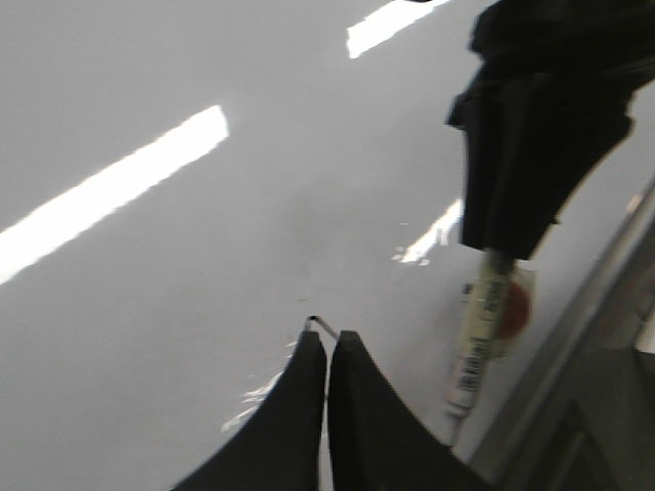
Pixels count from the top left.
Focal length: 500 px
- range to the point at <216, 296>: 321 mm
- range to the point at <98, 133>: 363 mm
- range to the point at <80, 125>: 363 mm
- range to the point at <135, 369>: 289 mm
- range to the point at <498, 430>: 315 mm
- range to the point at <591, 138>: 205 mm
